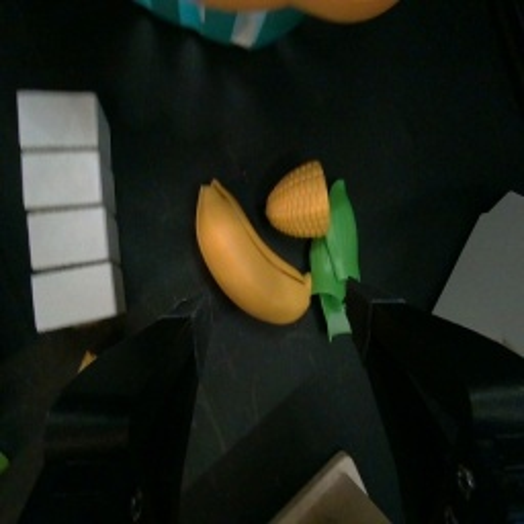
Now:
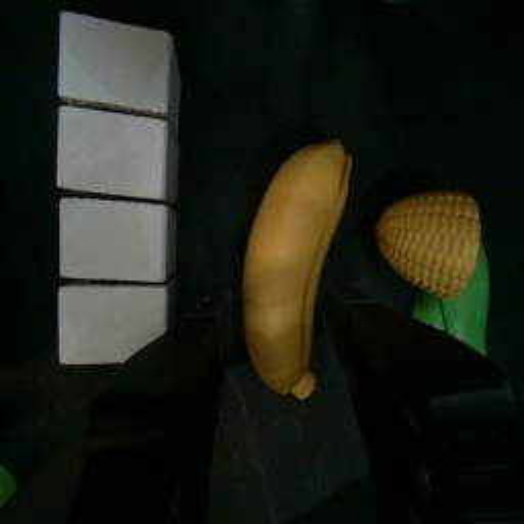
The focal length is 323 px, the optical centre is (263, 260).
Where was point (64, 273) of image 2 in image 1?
[34, 266]
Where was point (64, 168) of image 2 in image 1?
[29, 194]
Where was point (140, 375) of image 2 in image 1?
on the gripper
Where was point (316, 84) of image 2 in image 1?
[210, 112]
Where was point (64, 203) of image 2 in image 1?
[30, 217]
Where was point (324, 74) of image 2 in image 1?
[216, 104]
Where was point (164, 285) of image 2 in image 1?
[109, 262]
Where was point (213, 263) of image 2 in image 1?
[149, 253]
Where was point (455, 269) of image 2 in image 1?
[318, 213]
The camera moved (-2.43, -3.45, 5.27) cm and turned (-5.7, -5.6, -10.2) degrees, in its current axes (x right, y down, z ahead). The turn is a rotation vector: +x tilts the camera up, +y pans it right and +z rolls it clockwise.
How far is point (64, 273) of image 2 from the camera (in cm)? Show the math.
Match in image 1: (34, 266)
Lens distortion: small
Without the rotation = (34, 266) rotated by (5.7, 5.6, 10.2) degrees = (82, 199)
Disparity in y = 199 - 273 = -74 px
Pixels from centre = 199 - 260 = -61 px
Depth = (focal length × move down - pixels from centre × move ahead) / disparity = (323 × (-3.45) - (-61) × 5.27) / (-74) = (-1114.35 - (-321.47)) / (-74) = -792.88 / (-74) = 10.7 cm
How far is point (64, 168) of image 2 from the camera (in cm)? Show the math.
Match in image 1: (29, 194)
Lens distortion: small, but non-square pixels can throw off triangulation
Depth by eye ≈ 10.4 cm
